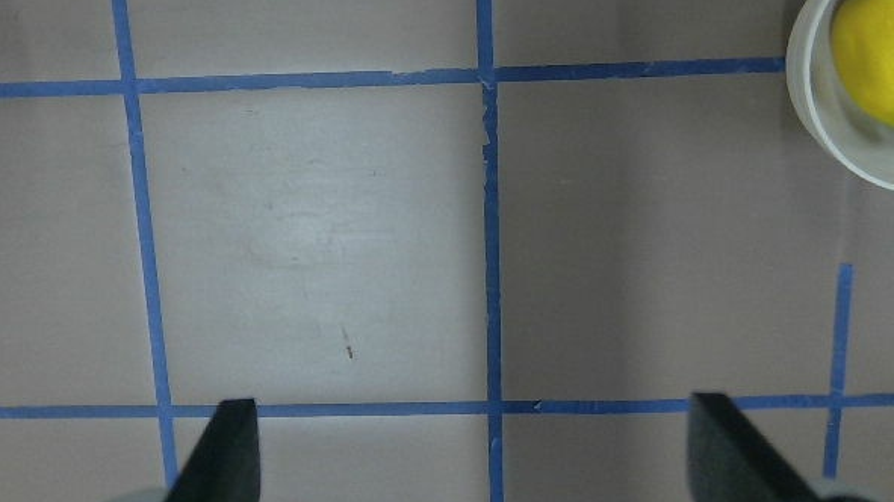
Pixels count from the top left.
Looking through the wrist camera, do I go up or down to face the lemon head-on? Up.
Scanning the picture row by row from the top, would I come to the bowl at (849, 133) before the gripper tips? Yes.
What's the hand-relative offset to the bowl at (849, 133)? Right: 27.0 centimetres / up: 4.0 centimetres / forward: 30.6 centimetres.
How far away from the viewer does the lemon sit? About 40.7 centimetres.
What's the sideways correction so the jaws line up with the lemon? Right: 24.6 centimetres.
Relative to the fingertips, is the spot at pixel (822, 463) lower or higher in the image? Lower.
